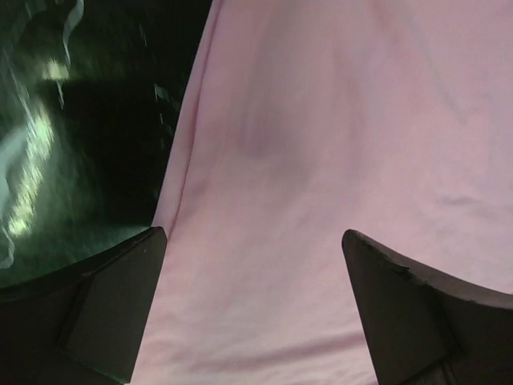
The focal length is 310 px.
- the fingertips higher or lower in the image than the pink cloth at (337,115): lower
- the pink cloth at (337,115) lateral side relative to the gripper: right
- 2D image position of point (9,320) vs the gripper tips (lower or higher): lower
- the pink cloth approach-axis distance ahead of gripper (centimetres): 5.7
